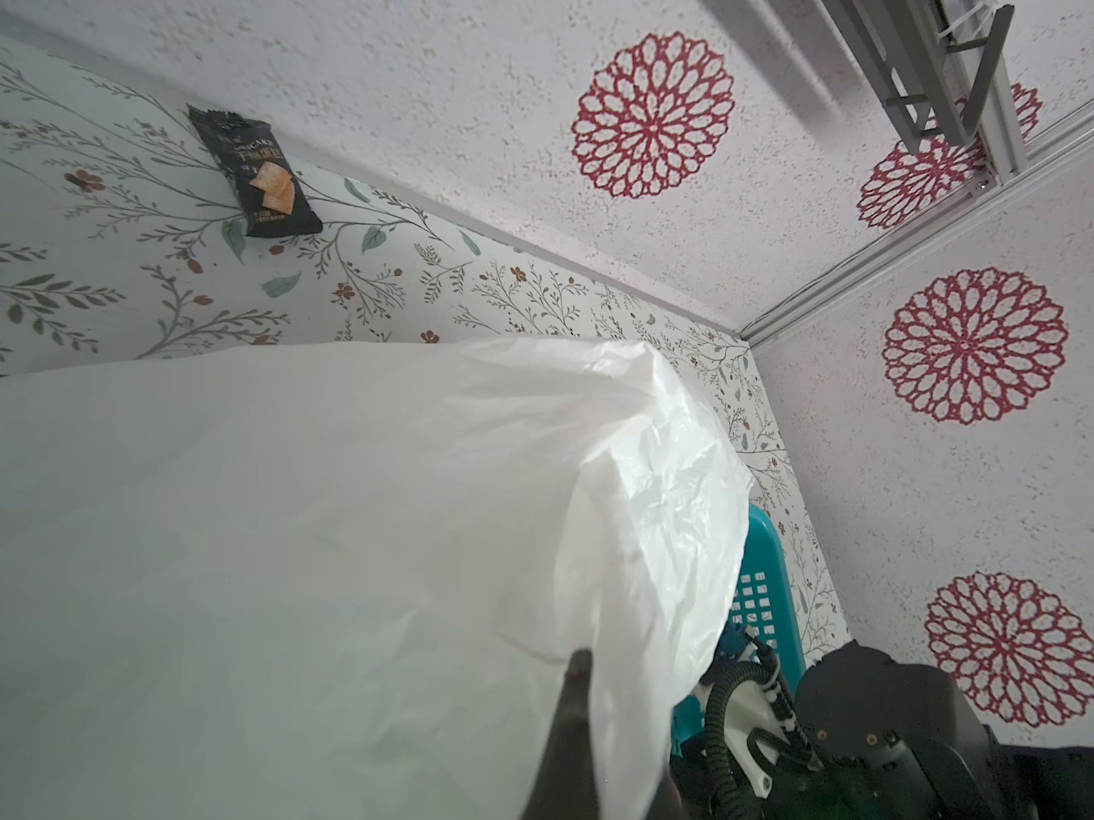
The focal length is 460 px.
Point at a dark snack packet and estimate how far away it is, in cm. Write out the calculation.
Pixel: (241, 145)
Edge pixels: (230, 181), (283, 155)
Size in the image = sqrt((283 - 230)**2 + (181 - 155)**2) = 59 px
Real size ~ 3.9 cm
Distance from the camera = focal length * real size / size in the image = 460 * 3.9 / 59 = 30.4 cm
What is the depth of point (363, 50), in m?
0.37
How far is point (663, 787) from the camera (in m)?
0.07
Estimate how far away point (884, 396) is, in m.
0.75
